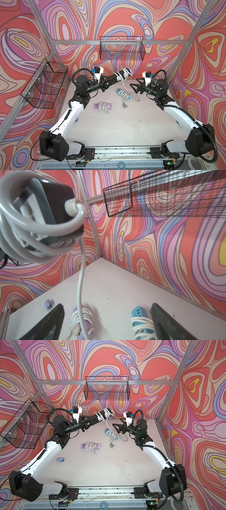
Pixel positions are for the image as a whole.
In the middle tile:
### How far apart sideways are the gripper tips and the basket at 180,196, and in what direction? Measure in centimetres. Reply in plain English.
Measured sideways from the fingers, the position of the basket at 180,196 is 25.8 cm to the right.

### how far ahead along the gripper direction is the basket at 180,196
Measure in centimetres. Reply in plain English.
Along the gripper's pointing direction, the basket at 180,196 lies ahead of the fingertips by 32.1 cm.

